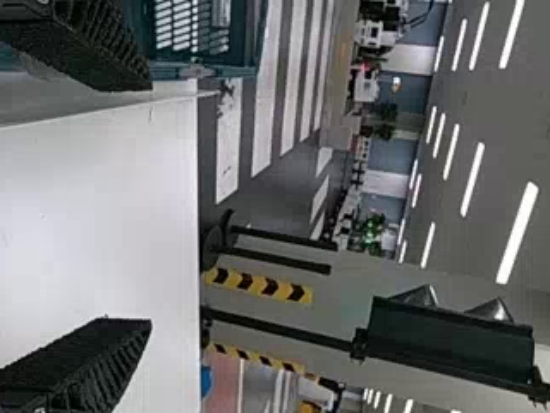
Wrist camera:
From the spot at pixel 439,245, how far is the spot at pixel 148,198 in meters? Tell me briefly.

Looks like 8.06 m.

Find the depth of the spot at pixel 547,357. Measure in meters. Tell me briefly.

Depth: 2.18 m.

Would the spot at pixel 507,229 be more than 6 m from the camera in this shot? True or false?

False.

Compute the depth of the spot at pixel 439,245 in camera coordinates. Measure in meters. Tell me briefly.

Roughly 7.70 m from the viewpoint.

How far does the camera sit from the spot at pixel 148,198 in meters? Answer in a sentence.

I'd estimate 0.57 m.

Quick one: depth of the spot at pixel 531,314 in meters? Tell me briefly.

Somewhere near 2.51 m.

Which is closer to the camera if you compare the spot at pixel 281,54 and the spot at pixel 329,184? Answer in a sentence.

It looks like the spot at pixel 281,54 is nearer.

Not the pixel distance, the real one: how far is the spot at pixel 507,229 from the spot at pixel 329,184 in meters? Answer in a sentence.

I get 5.36 m.

